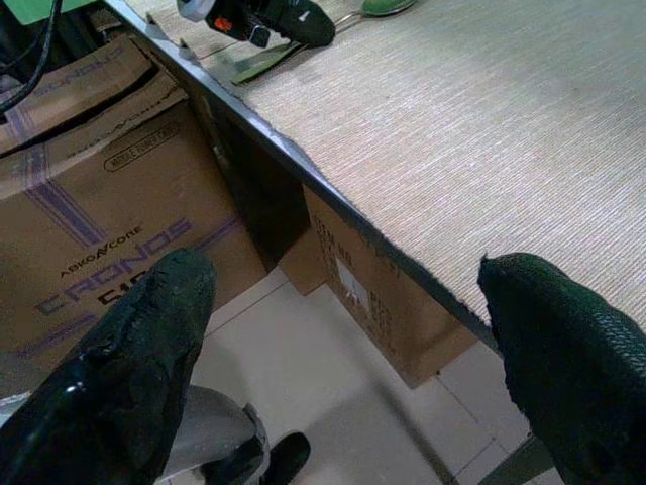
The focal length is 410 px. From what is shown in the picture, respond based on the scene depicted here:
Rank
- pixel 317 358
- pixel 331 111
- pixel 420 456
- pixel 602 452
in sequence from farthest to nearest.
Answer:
pixel 317 358 → pixel 420 456 → pixel 331 111 → pixel 602 452

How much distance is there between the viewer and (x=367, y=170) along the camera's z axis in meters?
0.243

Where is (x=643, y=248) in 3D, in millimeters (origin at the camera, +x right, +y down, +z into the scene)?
(146, 4, 185)

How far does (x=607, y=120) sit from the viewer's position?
0.775 feet

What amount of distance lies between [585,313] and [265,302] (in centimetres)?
87.5

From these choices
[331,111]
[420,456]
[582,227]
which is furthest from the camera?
[420,456]

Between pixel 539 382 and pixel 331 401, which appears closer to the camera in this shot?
pixel 539 382

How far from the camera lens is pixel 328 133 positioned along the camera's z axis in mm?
268

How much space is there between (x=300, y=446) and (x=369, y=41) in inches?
25.81

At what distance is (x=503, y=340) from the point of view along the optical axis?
0.091 meters

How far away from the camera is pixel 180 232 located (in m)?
0.767

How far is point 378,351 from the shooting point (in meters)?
0.819

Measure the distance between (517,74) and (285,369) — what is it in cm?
70.0

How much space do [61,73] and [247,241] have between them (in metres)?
0.461

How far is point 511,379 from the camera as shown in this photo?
88mm

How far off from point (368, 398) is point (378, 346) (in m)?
0.100

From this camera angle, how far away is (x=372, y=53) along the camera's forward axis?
1.043 ft

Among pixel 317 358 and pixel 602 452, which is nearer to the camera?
pixel 602 452

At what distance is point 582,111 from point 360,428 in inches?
26.20

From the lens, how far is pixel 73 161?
1.936ft

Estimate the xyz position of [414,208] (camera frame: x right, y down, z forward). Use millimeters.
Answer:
(49, -16, 219)

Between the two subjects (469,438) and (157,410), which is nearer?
(157,410)

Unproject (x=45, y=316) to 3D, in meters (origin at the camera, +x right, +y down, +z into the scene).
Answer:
(-0.489, 0.138, 0.717)
